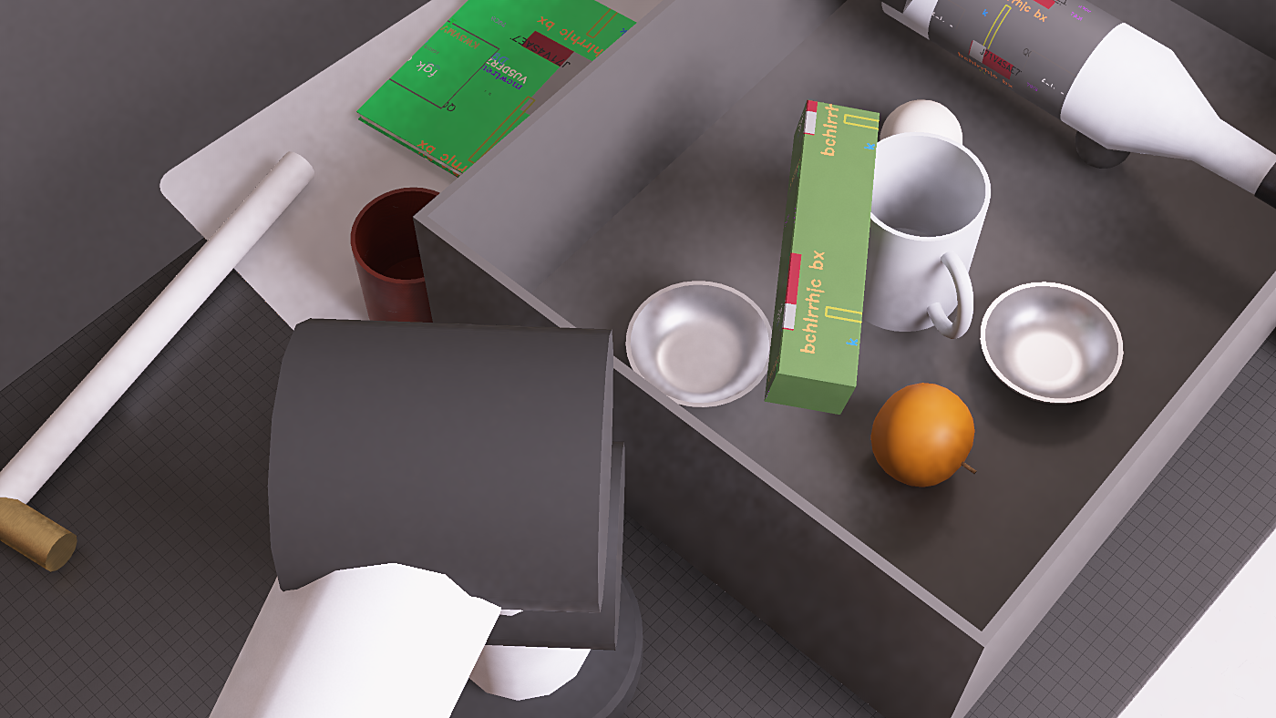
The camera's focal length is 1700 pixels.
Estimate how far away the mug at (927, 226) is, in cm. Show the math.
Physical size ≈ 13.0 cm
Endpoints: (919, 329), (936, 134)
Size in the image = sqrt((936 - 919)^2 + (329 - 134)^2) = 196 px
Distance from the camera = focal length * physical size / size in the image = 1700 * 13.0 / 196 = 112.8 cm
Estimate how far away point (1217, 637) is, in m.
2.033
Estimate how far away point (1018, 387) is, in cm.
108.6
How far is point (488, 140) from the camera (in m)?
1.212
